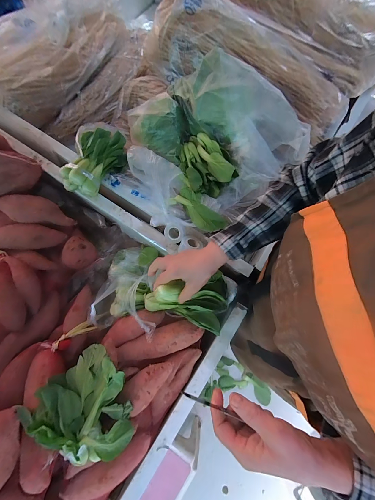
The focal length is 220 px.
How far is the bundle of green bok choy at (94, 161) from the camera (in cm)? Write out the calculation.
Edges: (94, 125), (94, 196)
Actual size ≈ 18.0 cm
Size in pixels = 196 - 125 = 71 px
Distance = focal length * actual size / size in pixels = 220 * 18.0 / 71 = 55.8 cm
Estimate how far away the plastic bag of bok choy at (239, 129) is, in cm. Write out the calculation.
Edges: (153, 223), (297, 116)
Actual size ≈ 42.6 cm
Size in pixels = sqrt((297 - 153)^2 + (223 - 116)^2) = 179 px
Distance = focal length * actual size / size in pixels = 220 * 42.6 / 179 = 52.4 cm
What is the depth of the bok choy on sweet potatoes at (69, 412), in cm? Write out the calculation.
Edges: (37, 444), (123, 372)
Actual size ≈ 19.5 cm
Size in pixels = sqrt((123 - 37)^2 + (444 - 372)^2) = 112 px
Distance = focal length * actual size / size in pixels = 220 * 19.5 / 112 = 38.3 cm
